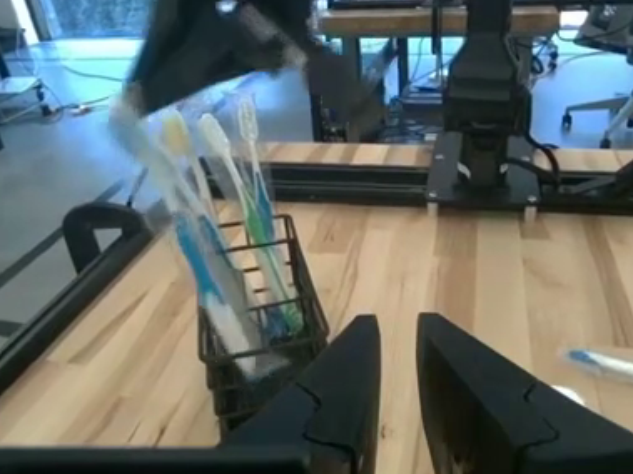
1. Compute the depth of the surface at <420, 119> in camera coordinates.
about 2.63 m
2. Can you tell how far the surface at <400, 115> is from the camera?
about 2.64 m
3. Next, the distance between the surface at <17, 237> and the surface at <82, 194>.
about 0.41 m
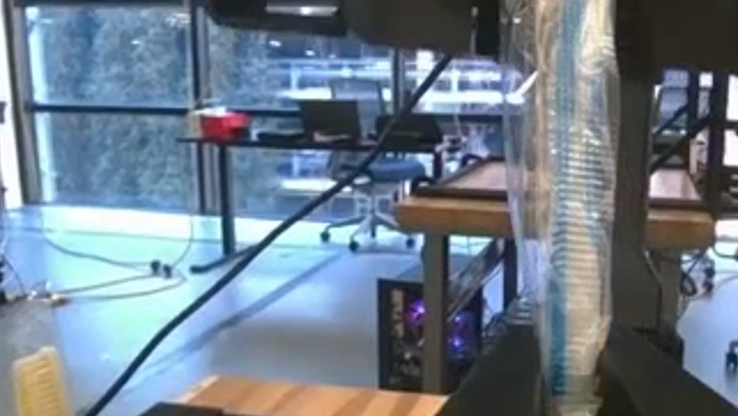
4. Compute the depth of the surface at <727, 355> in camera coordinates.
about 2.81 m
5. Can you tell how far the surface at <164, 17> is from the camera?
about 5.00 m
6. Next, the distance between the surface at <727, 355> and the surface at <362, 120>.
about 2.08 m
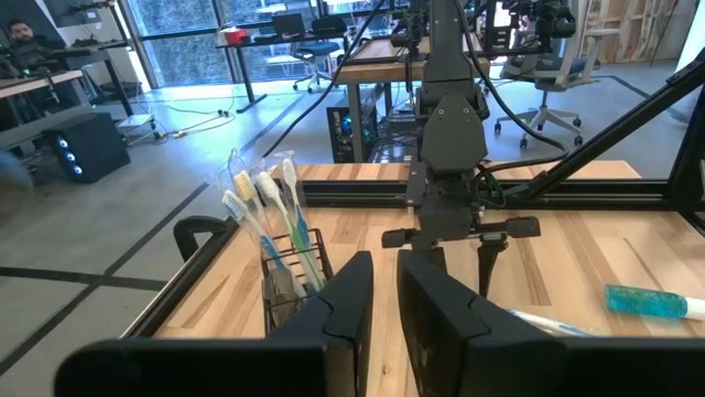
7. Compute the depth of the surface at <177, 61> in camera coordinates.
about 4.87 m
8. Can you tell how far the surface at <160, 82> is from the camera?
about 5.06 m
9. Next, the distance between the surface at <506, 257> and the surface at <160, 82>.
about 5.73 m
